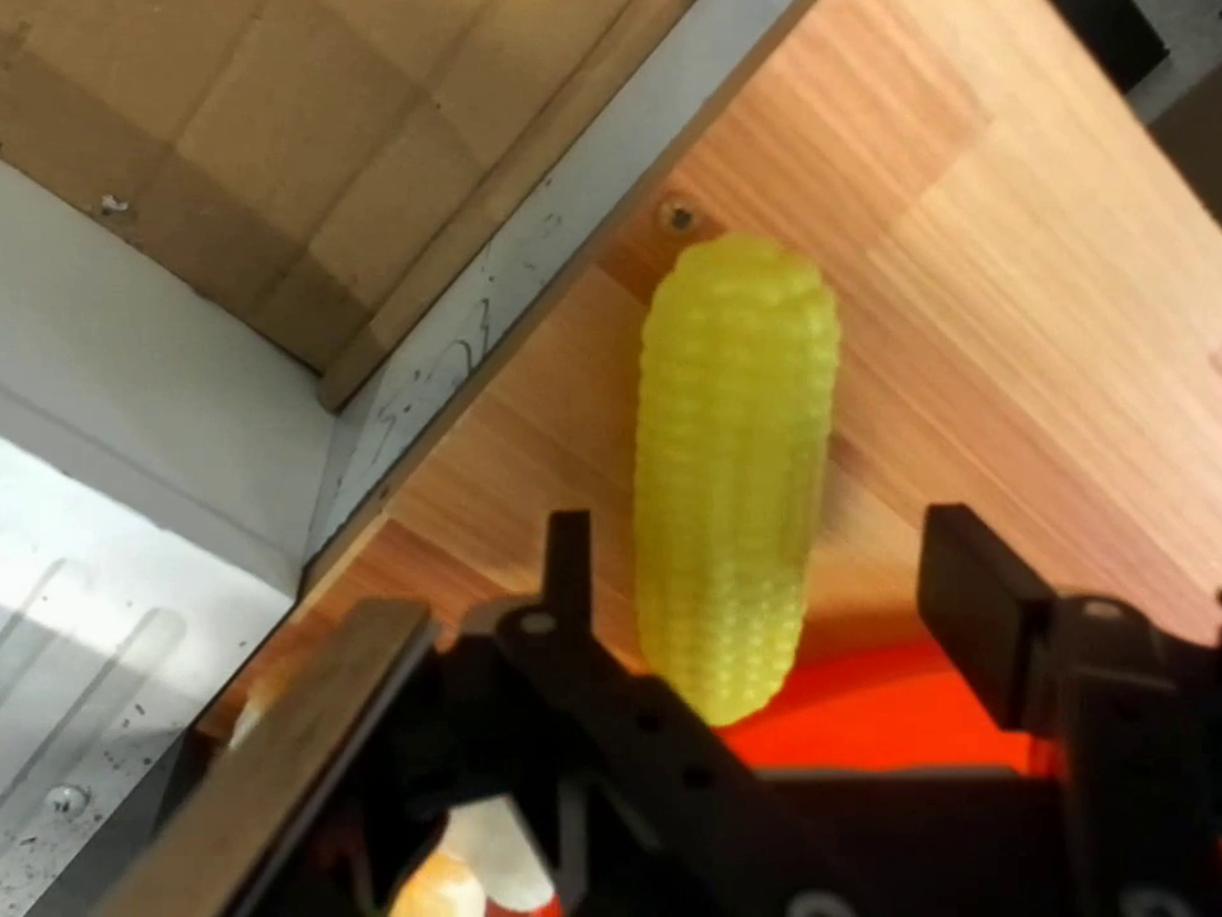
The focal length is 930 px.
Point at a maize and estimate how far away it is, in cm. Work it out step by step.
Location: (737, 471)
Edge pixels: (634, 474), (822, 485)
Apparent size = √((822 - 634)² + (485 - 474)²) = 188 px
Physical size ≈ 3.1 cm
Distance from the camera = focal length × physical size / apparent size = 930 × 3.1 / 188 = 15.3 cm
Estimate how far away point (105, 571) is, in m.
0.172
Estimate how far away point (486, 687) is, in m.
0.115
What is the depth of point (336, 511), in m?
0.195
